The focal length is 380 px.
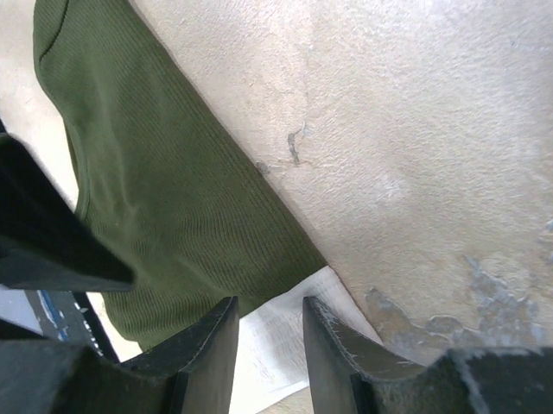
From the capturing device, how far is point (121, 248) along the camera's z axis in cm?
23.2

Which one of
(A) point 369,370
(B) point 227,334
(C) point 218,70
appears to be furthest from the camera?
(C) point 218,70

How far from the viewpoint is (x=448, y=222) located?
0.115m

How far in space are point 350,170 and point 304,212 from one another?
27 mm

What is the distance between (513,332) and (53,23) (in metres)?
0.278

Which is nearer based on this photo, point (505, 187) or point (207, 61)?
point (505, 187)

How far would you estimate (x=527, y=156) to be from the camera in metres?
0.098

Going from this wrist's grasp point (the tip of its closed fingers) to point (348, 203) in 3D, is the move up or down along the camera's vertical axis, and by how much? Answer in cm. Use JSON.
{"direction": "up", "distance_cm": 3.9}

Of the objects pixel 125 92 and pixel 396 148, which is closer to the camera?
pixel 396 148

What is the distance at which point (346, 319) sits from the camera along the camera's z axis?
0.475 feet

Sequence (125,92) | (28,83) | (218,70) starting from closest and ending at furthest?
(218,70) < (125,92) < (28,83)

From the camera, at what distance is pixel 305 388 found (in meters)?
0.171

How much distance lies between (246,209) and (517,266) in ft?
0.329

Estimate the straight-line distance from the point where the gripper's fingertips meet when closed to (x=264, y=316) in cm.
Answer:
2.8

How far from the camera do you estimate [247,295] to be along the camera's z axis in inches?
6.76

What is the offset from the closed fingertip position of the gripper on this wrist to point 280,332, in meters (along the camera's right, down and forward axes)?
(0.005, 0.019, 0.023)

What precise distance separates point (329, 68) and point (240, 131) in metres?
0.049

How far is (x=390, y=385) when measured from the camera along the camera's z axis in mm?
51

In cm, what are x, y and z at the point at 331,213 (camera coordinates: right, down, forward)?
(2.0, 0.2, 14.1)

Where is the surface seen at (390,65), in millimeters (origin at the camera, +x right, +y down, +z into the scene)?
(35, -44, 115)

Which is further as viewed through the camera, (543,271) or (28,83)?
(28,83)

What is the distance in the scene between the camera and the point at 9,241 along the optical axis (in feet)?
0.389

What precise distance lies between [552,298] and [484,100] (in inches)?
2.26

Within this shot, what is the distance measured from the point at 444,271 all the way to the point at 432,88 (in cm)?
5.7

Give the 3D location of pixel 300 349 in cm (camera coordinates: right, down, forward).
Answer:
(1.0, 6.4, 16.6)

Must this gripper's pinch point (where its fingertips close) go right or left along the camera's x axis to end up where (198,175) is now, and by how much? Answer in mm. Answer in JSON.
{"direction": "left", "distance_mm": 34}

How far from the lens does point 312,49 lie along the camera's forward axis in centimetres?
13.1
